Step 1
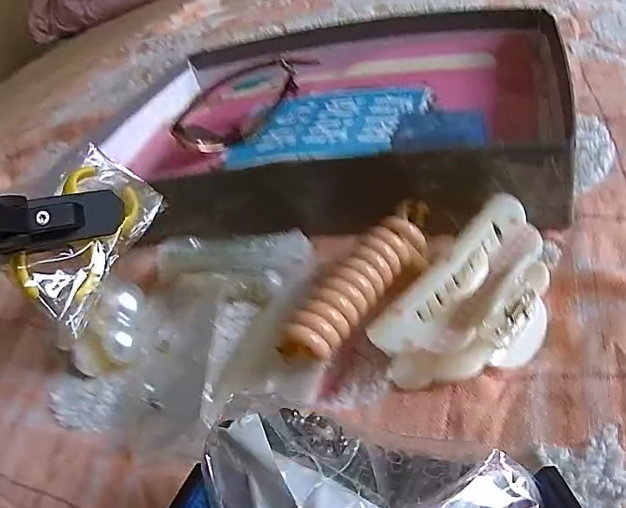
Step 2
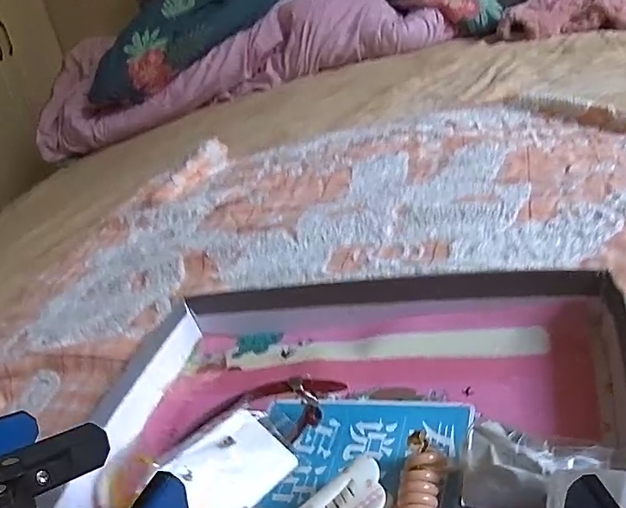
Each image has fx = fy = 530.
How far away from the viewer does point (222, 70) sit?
about 1.470 meters

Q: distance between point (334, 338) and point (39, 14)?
about 3.016 meters

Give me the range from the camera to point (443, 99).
about 0.834 meters

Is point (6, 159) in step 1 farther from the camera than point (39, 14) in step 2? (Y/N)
N

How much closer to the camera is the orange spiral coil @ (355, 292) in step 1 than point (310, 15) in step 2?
1.208 meters

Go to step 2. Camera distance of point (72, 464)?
about 0.174 meters

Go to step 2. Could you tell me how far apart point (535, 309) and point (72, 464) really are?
about 0.261 meters

